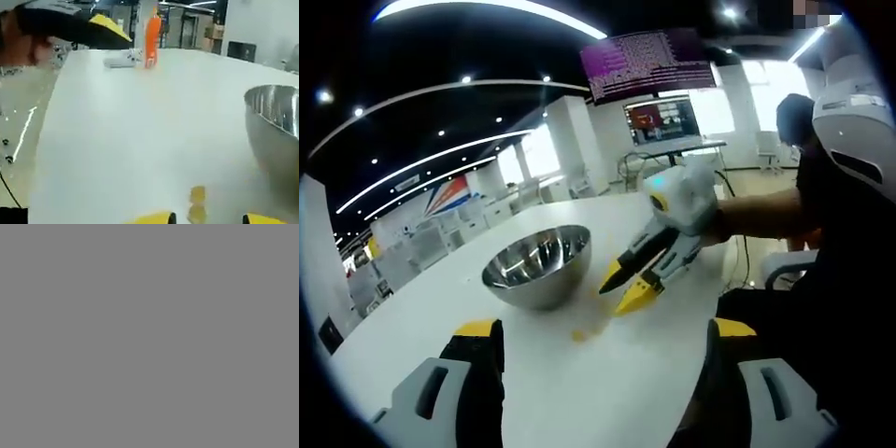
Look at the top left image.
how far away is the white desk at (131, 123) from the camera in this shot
approx. 33.0 centimetres
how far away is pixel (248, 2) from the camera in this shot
approx. 267.9 centimetres
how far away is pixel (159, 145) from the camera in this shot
approx. 26.7 centimetres
